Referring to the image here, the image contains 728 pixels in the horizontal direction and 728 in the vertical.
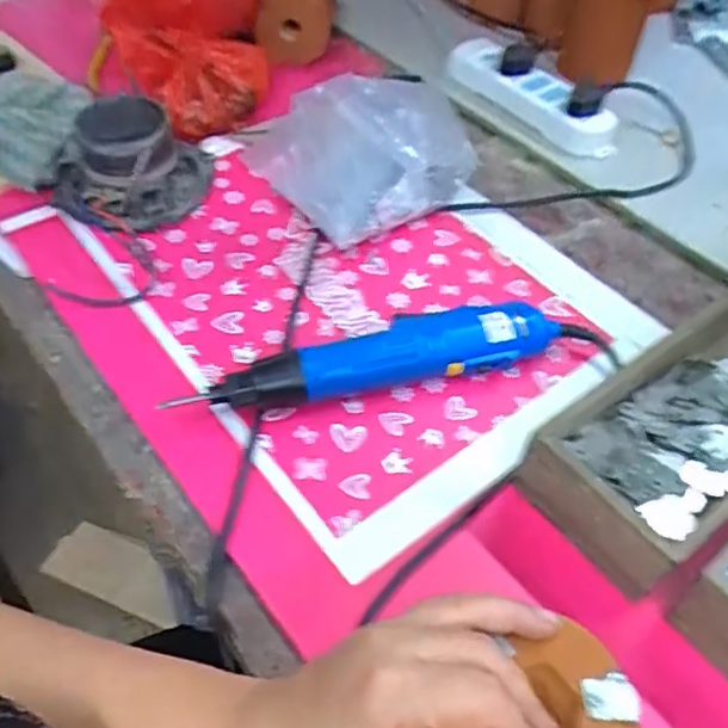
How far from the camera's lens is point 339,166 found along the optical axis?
617mm

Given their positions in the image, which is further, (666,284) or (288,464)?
(666,284)

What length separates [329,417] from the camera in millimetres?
473

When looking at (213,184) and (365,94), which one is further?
(213,184)

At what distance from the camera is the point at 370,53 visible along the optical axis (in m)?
0.85

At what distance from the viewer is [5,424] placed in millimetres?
1397

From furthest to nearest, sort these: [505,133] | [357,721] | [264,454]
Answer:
[505,133] > [264,454] > [357,721]

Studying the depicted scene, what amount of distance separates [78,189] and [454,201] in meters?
0.33

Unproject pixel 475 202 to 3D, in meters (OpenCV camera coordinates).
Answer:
(0.102, -0.148, 0.636)

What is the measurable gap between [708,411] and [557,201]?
0.27 metres

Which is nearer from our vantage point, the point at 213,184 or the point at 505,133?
the point at 213,184

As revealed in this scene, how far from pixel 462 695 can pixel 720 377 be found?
35.4 cm

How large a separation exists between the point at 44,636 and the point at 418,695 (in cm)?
15.6

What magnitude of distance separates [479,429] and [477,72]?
491 mm

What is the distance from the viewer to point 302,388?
18.24 inches

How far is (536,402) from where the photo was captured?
0.49m

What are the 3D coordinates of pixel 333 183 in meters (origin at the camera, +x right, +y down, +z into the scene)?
(-0.028, -0.165, 0.634)

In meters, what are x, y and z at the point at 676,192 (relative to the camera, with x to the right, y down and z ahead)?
(0.295, -0.162, 0.656)

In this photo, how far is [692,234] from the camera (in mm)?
633

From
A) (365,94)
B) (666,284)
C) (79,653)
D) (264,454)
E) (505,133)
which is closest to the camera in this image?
(79,653)

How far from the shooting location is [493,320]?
19.33 inches

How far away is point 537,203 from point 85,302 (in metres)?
0.41

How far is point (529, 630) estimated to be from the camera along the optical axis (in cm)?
28.2
